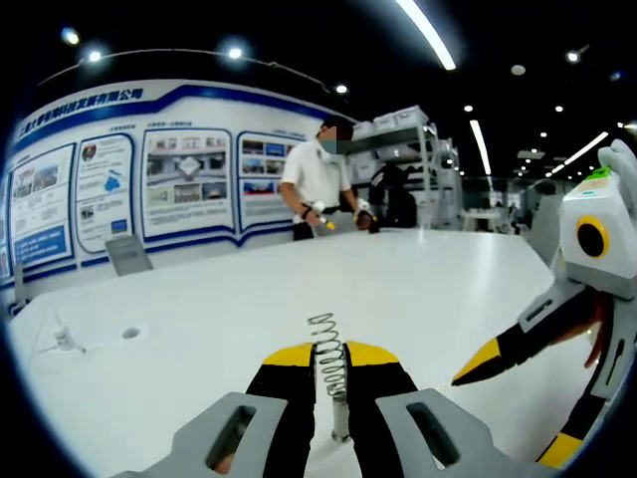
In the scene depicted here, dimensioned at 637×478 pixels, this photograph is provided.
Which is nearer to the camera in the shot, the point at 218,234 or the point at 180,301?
the point at 180,301

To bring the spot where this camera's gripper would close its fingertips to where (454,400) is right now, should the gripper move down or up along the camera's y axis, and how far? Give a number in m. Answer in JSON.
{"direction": "down", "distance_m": 0.086}

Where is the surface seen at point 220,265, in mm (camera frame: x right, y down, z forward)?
(-394, 79, 725)

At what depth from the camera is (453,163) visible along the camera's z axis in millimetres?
2800

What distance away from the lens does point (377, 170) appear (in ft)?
7.89

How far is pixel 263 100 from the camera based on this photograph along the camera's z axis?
6.731 feet

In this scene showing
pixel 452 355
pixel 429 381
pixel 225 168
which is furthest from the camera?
pixel 225 168

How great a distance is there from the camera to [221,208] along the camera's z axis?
6.313 feet

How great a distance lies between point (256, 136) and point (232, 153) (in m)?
0.37

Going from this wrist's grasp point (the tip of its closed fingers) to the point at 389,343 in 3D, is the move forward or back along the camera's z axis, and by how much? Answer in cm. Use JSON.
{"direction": "forward", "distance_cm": 12.9}

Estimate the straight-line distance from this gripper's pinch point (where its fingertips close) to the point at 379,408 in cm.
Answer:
6.8

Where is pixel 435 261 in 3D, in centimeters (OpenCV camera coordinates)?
(34.6, 5.3, 60.0)

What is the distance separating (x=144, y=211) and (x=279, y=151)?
5.405 feet

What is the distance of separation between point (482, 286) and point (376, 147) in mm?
2678

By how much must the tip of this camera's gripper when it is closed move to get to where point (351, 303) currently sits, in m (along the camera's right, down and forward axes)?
(0.046, 0.049, 0.261)

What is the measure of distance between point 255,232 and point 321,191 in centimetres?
114.0

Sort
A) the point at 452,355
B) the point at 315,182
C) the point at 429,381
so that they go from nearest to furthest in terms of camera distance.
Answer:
the point at 429,381, the point at 452,355, the point at 315,182

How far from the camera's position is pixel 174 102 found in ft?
4.42

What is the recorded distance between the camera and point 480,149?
4034 millimetres

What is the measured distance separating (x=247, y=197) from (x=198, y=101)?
4.113 feet

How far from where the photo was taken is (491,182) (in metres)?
4.34

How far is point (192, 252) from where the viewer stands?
174.9cm

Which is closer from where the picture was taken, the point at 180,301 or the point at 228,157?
the point at 180,301

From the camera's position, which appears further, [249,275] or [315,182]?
[315,182]

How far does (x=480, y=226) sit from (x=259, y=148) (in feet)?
17.19

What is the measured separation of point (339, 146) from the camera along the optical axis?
4.280 feet

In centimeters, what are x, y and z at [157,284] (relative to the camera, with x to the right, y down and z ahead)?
(-52.1, 12.4, 49.8)
